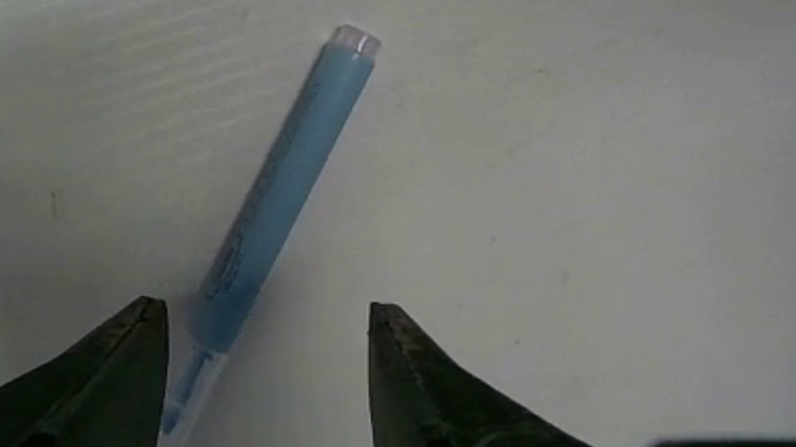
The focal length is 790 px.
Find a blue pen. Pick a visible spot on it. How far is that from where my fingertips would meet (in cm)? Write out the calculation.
Where the fingertips would meet: pixel (264, 318), depth ≈ 14.9 cm
Blue pen: pixel (323, 105), depth ≈ 17.8 cm
Ahead = object depth − fingertip depth = 17.8 − 14.9 = 2.9 cm
Right of the fingertips ≈ 1.2 cm
Down from the fingertips ≈ -4.4 cm
Distance = √(ahead² + right² + down²) = √(2.9² + 1.2² + (-4.4)²) = 5.4 cm
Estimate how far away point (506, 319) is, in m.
0.228
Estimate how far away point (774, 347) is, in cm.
27.7
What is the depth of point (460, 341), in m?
0.225
